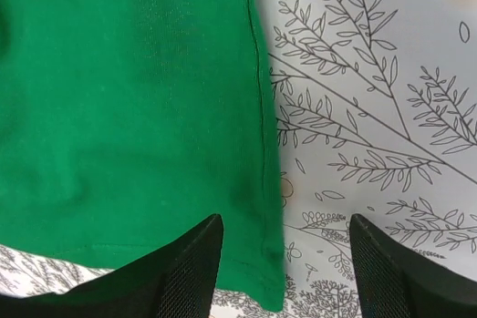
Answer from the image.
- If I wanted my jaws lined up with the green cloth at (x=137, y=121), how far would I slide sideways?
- left by 6.5 cm
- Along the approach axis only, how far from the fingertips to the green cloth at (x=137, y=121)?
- 3.7 cm
